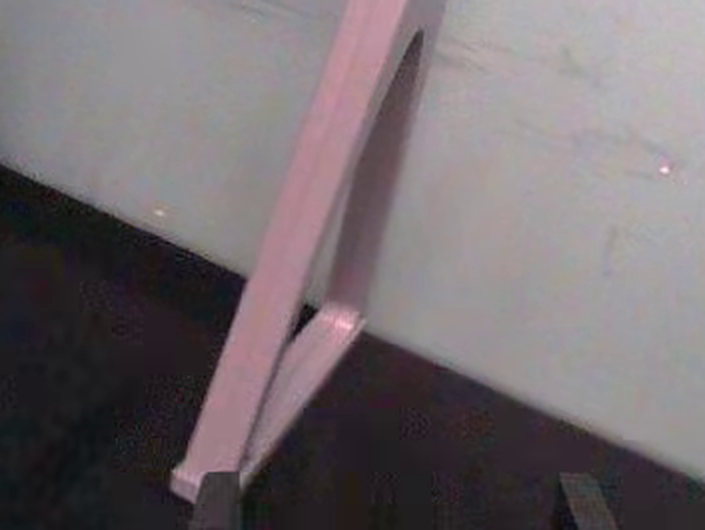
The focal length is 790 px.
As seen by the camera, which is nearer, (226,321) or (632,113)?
(632,113)

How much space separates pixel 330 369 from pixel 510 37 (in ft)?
0.618

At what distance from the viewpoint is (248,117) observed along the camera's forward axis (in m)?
0.446

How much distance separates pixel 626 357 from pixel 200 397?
225mm

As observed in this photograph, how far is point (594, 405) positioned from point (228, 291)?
0.217m

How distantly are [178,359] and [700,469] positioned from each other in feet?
0.945

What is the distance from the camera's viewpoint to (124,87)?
466 millimetres

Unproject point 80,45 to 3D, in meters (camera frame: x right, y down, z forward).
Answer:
(-0.161, -0.131, 0.464)

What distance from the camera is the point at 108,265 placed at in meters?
0.446

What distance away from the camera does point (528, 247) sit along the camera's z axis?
419 mm

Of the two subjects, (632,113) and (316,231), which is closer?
(316,231)

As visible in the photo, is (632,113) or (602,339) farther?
(602,339)

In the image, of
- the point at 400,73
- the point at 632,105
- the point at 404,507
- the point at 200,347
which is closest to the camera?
the point at 400,73

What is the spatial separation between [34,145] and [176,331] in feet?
0.593

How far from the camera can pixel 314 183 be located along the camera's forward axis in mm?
283

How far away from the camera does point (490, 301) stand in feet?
1.436

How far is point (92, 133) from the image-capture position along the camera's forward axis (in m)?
0.485

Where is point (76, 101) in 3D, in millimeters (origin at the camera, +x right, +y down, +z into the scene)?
(-169, -100, 480)

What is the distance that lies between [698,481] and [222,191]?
0.314m

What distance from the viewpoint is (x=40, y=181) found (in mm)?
510

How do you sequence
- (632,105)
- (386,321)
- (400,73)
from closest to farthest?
(400,73) < (632,105) < (386,321)

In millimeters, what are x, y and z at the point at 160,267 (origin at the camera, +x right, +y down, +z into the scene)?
(-112, 1, 461)

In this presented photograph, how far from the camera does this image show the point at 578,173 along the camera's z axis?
0.396 m
